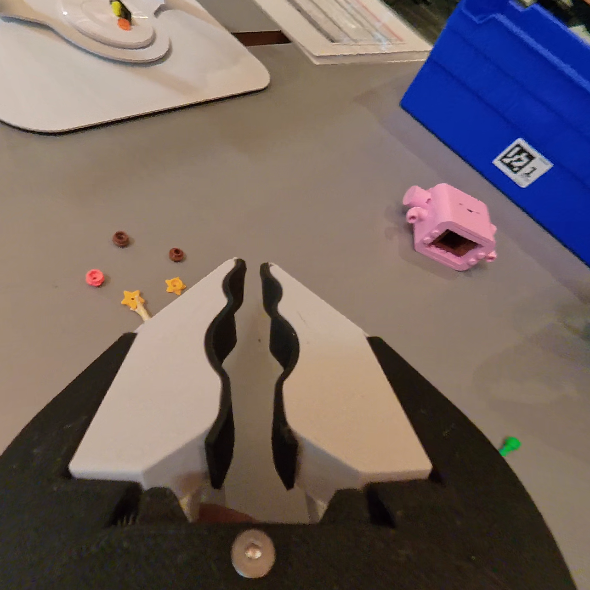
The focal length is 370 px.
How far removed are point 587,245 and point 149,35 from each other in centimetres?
43.4

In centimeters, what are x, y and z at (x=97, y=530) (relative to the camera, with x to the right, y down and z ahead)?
(-3.0, 3.5, 5.2)

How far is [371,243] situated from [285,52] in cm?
23.6

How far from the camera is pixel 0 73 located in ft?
0.642

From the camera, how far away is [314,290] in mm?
225

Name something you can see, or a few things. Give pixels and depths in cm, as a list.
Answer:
- blue plastic bin (563, 128): 35.2 cm
- pink brick pig (451, 228): 26.9 cm

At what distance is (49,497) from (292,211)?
0.718ft

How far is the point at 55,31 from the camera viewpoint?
234 mm

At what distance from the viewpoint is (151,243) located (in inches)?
7.45

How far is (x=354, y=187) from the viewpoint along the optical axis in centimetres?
30.0

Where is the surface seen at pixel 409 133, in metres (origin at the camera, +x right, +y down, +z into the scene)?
(0.111, -0.164, 0.392)

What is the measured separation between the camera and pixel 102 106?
0.218 metres

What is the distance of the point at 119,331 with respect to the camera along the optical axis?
15.8cm

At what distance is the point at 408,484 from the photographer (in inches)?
2.54
